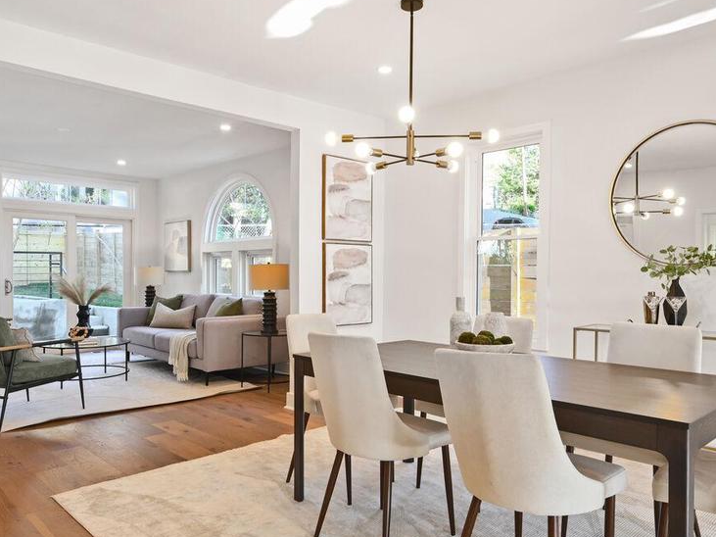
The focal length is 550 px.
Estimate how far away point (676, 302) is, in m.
3.266
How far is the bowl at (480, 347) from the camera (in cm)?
265.9
